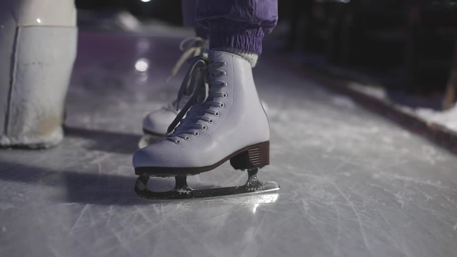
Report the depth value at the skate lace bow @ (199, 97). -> Approximately 88.1cm.
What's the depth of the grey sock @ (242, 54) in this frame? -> Approximately 87.9cm.
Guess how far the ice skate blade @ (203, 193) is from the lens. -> Approximately 87.3cm.
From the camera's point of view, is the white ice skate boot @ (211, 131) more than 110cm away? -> No.
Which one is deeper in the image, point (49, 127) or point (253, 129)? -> Point (49, 127).
